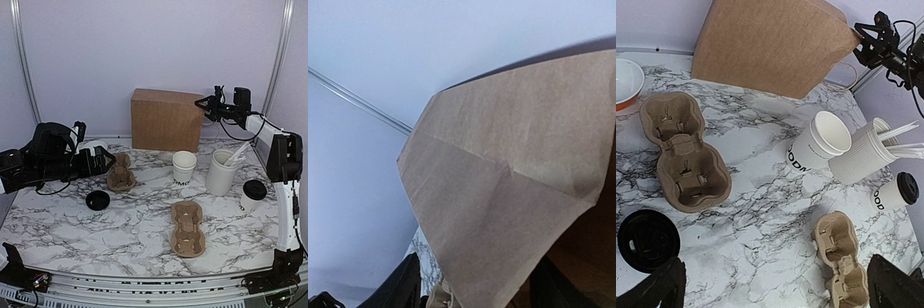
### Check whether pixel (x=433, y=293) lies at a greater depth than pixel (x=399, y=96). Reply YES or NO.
NO

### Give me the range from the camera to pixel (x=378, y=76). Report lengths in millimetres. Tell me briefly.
Around 454 mm.

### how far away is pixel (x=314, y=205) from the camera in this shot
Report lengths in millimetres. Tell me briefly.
It's about 731 mm away.

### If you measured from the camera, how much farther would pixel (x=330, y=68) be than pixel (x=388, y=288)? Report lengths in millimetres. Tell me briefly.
Pixel (x=330, y=68) is 517 mm farther back.

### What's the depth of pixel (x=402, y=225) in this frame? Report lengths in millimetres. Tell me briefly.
Close to 871 mm.

